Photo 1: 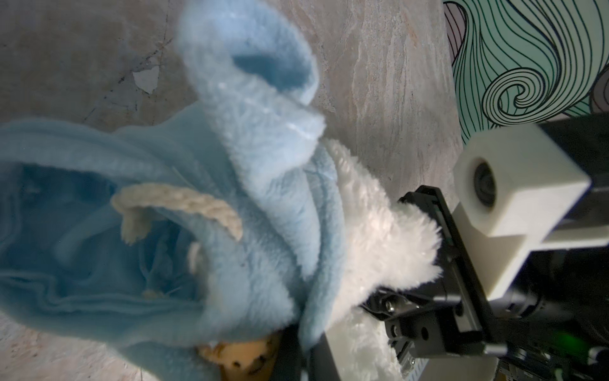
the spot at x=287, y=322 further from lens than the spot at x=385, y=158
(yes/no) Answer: No
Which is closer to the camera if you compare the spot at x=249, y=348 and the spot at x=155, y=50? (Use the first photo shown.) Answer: That's the spot at x=249, y=348.
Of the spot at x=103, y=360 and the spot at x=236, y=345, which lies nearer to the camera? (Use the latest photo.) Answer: The spot at x=236, y=345 is nearer.
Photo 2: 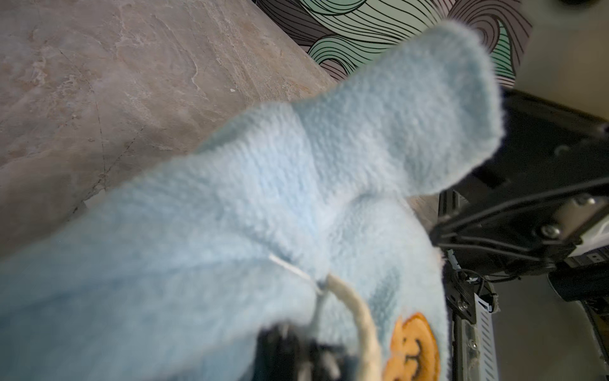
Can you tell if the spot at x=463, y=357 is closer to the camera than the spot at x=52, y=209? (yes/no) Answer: No
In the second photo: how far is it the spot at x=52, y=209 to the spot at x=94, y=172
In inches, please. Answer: ~1.7 inches
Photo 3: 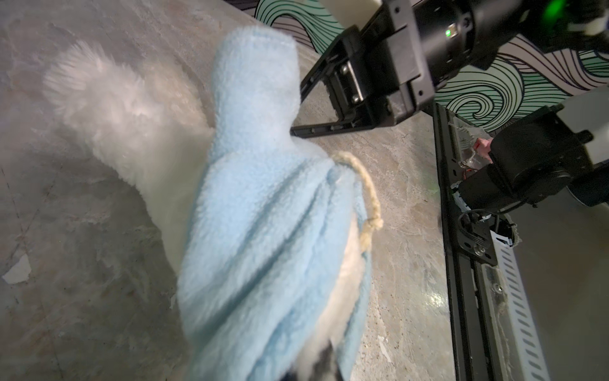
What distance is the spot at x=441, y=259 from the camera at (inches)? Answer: Depth: 11.8 inches.
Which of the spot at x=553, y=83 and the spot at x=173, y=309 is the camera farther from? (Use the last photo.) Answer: The spot at x=553, y=83 is the farther one.
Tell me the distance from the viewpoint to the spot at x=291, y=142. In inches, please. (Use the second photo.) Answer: The camera is 2.6 inches from the spot at x=291, y=142.
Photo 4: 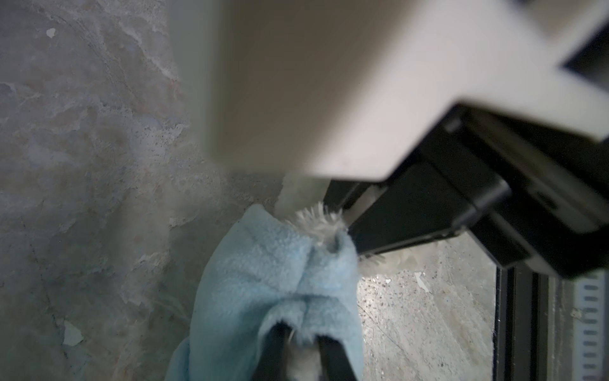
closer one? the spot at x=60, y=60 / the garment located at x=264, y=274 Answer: The garment located at x=264, y=274, by the look of it.
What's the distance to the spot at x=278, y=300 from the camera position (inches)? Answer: Somewhere near 3.1 inches.
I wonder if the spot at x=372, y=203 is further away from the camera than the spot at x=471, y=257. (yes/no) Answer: No
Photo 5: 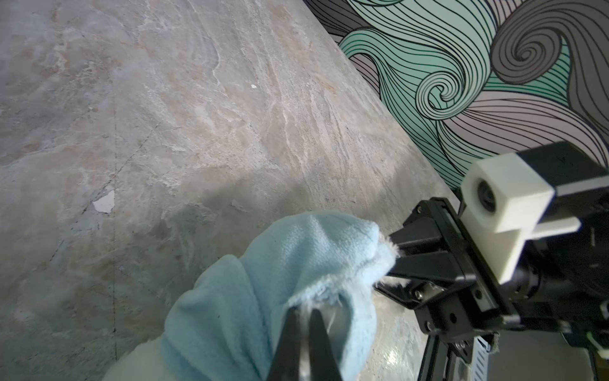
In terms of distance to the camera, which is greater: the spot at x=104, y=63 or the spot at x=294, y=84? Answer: The spot at x=294, y=84 is deeper.
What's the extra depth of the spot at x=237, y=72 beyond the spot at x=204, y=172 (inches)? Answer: by 3.3 inches
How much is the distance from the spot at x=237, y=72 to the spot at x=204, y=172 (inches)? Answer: It's about 7.0 inches.
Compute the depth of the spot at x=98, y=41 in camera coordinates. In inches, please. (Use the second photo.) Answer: Around 11.3 inches.
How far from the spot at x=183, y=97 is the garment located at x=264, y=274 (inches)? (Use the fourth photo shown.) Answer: They're about 7.4 inches apart.
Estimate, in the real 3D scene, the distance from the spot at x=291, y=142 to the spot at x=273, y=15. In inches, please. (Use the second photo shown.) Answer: ~29.7 inches
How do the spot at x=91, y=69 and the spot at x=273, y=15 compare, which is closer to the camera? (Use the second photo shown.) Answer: The spot at x=91, y=69 is closer.
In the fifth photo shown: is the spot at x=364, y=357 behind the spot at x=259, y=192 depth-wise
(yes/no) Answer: No
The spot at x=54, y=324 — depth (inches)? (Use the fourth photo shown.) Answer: About 7.0 inches from the camera.
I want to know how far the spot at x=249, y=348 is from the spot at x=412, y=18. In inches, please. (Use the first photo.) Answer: Around 19.3 inches.
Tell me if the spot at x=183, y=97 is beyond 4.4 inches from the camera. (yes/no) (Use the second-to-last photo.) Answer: Yes
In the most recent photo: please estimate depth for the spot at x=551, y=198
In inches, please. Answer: Around 4.2 inches.
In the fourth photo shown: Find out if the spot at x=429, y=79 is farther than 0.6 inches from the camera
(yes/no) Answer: Yes
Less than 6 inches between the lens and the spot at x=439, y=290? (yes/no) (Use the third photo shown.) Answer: No
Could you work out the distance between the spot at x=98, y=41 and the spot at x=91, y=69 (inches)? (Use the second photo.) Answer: I get 2.2 inches.
